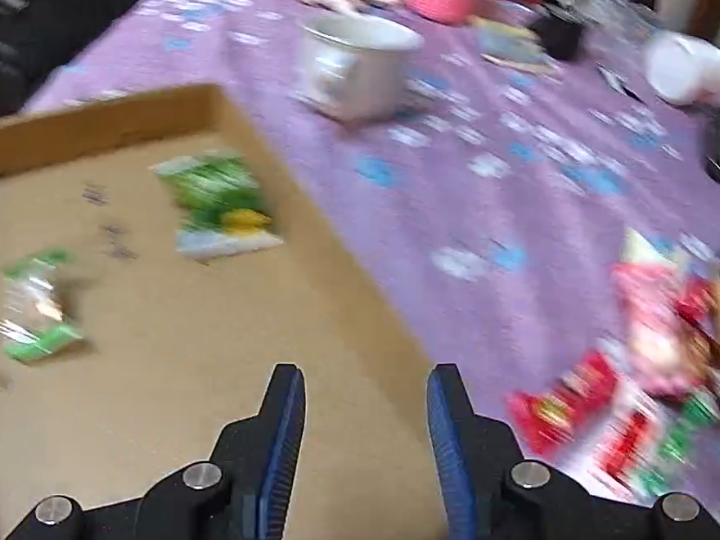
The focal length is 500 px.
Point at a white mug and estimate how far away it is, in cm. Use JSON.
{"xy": [353, 56], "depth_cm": 32.2}
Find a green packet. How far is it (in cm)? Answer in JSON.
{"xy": [35, 326], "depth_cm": 19.2}
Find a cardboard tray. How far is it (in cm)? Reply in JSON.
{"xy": [181, 352], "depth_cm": 21.7}
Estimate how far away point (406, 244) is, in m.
0.296
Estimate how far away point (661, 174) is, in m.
0.403
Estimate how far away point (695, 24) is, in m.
1.351
